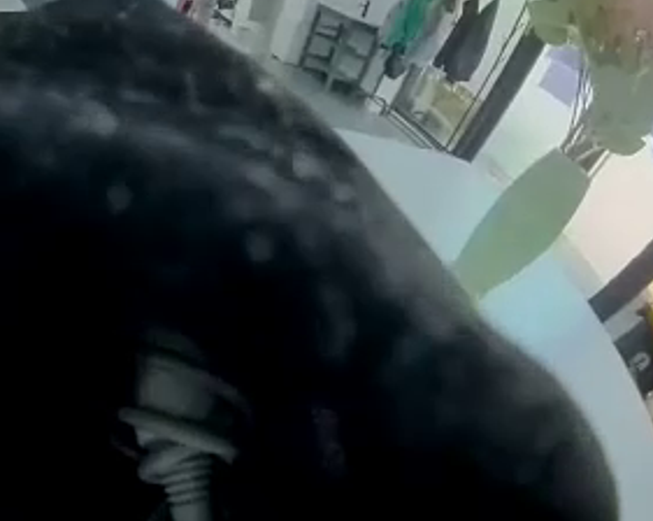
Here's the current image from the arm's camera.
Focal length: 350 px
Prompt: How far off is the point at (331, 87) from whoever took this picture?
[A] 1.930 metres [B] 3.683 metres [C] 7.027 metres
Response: [B] 3.683 metres

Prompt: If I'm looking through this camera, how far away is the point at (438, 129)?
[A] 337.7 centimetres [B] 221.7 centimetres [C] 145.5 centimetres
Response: [A] 337.7 centimetres

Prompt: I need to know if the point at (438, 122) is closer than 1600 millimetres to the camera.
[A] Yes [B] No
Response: [B] No

